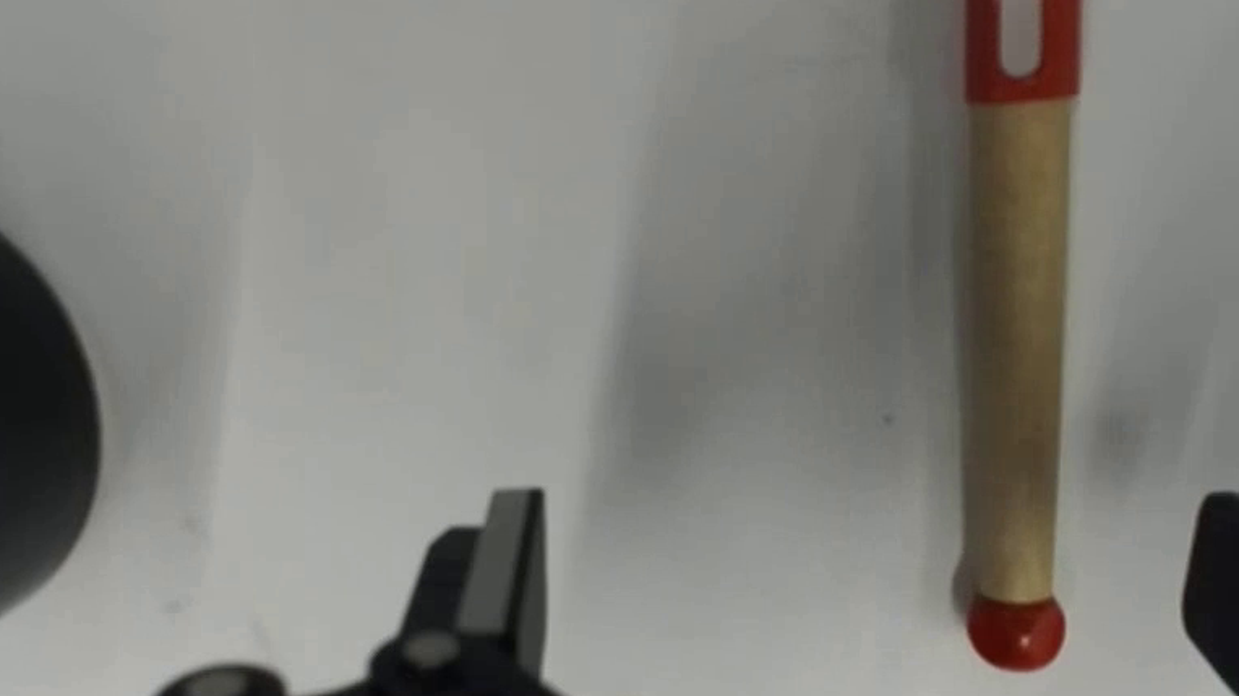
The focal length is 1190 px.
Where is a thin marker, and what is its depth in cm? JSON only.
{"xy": [1019, 237], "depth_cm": 17.1}
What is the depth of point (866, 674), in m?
0.199
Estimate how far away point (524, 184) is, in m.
0.187
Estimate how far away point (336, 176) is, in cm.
19.1
